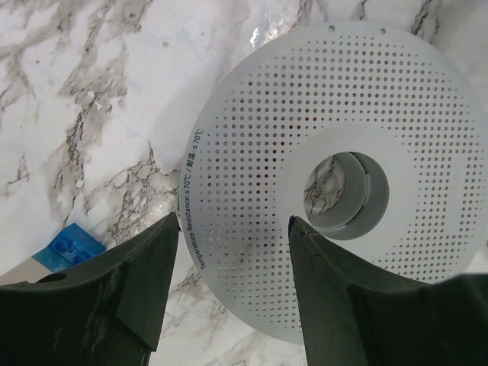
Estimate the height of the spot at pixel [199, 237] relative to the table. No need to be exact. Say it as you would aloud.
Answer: Seven centimetres.
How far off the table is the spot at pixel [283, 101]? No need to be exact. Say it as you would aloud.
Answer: Six centimetres.
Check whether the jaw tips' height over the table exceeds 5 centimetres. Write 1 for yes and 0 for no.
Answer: 1.
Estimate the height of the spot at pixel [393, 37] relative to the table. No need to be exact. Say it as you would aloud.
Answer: Seven centimetres.
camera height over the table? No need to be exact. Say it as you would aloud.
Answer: Twenty-three centimetres.
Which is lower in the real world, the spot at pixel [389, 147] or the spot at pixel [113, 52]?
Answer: The spot at pixel [113, 52].
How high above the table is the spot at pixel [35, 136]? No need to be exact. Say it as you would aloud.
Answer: Zero centimetres.
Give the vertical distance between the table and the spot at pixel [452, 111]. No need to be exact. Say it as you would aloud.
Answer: Seven centimetres.
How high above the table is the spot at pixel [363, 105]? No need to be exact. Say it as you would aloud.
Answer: Seven centimetres.
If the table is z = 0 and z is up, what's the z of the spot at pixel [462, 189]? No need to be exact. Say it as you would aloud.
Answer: Seven centimetres.
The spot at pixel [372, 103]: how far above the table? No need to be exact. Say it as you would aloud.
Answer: Seven centimetres.
